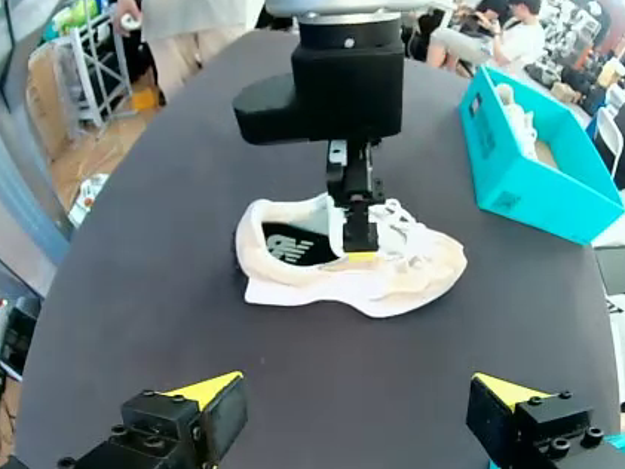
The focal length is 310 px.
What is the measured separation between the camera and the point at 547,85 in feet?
10.554

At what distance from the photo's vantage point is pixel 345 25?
14.1 cm

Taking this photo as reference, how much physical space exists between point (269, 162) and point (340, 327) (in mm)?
287

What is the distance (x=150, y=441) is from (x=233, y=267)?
336mm

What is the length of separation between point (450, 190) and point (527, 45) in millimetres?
1956

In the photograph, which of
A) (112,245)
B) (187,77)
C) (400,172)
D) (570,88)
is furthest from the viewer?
(570,88)

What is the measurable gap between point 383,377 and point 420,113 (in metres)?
0.568

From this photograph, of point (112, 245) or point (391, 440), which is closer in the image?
point (391, 440)

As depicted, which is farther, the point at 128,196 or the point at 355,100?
the point at 128,196

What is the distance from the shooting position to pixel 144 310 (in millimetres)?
346

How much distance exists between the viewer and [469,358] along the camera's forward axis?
0.345 meters

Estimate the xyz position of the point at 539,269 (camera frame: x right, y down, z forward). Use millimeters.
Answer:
(392, 53, 437)

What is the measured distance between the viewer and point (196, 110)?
0.571 m

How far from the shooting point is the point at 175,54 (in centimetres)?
89.4

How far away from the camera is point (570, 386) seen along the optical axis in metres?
0.319

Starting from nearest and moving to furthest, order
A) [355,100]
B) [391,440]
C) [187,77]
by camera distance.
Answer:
[355,100], [391,440], [187,77]

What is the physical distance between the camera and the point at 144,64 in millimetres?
2092

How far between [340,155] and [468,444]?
0.356m

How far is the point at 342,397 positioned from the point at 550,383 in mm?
320

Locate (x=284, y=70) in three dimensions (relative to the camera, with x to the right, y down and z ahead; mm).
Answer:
(-80, -399, 687)

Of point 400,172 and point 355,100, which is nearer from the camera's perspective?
point 355,100

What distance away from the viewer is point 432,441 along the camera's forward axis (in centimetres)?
28.4

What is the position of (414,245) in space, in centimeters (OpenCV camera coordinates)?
(11.6, 1.2, 34.2)
